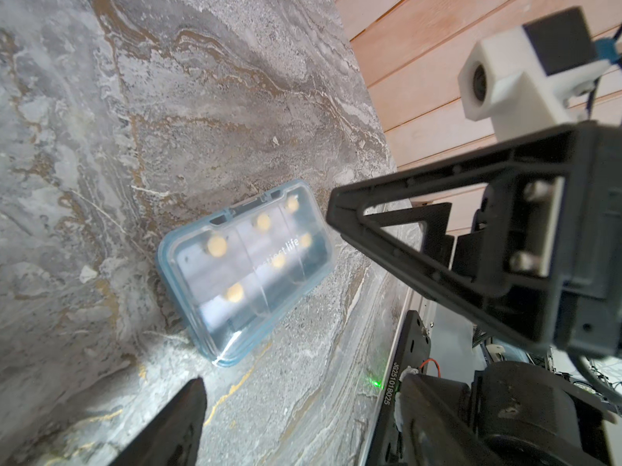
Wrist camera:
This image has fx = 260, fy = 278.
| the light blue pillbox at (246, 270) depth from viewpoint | 15.5 centimeters. |
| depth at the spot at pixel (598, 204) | 8.0 centimeters. |
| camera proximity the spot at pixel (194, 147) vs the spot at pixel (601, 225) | The spot at pixel (601, 225). |
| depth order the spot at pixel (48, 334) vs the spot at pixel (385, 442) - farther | The spot at pixel (385, 442). |
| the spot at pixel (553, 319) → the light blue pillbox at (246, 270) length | 13.5 centimeters. |
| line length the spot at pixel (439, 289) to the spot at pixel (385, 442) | 22.4 centimeters. |
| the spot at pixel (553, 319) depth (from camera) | 8.2 centimeters. |
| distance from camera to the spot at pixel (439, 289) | 9.8 centimeters. |
